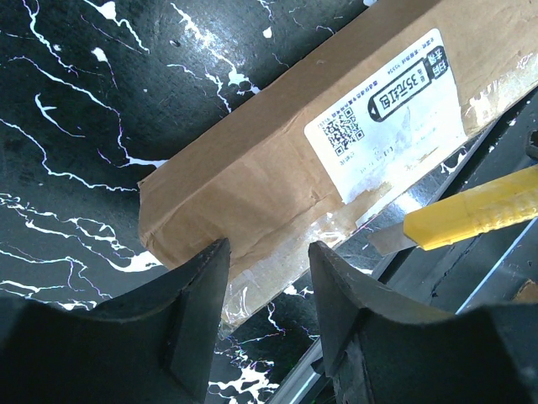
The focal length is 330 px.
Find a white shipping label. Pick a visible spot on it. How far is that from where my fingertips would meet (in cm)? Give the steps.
Where the fingertips would meet: at (265, 247), depth ~ 14.9 cm
White shipping label: at (400, 117), depth ~ 15.2 cm
Ahead = object depth - fingertip depth = 15.2 - 14.9 = 0.3 cm
Right of the fingertips ~ 6.2 cm
Down from the fingertips ~ -6.0 cm
Straight-line distance = sqrt(ahead**2 + right**2 + down**2) = sqrt(0.3**2 + 6.2**2 + (-6.0)**2) = 8.6 cm
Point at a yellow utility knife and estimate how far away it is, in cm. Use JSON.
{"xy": [499, 204], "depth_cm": 13.0}
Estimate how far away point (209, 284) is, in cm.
11.7
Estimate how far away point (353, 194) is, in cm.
15.9
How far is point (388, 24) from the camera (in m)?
0.145
